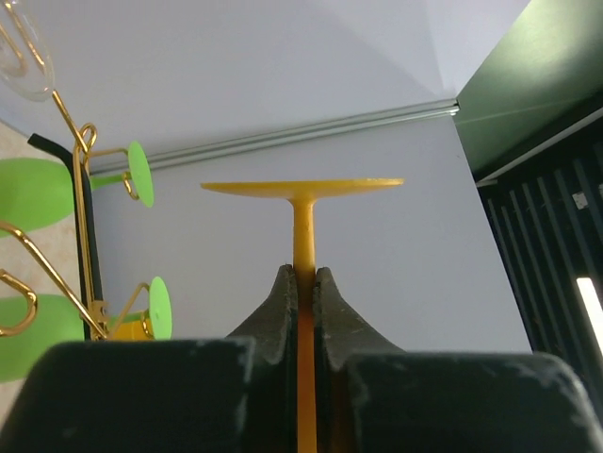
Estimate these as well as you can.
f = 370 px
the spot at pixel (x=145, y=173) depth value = 43 cm.
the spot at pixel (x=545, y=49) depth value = 114 cm.
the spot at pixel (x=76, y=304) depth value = 23 cm.
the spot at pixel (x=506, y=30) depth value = 72 cm.
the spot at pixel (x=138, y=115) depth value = 73 cm.
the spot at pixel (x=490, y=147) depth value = 198 cm.
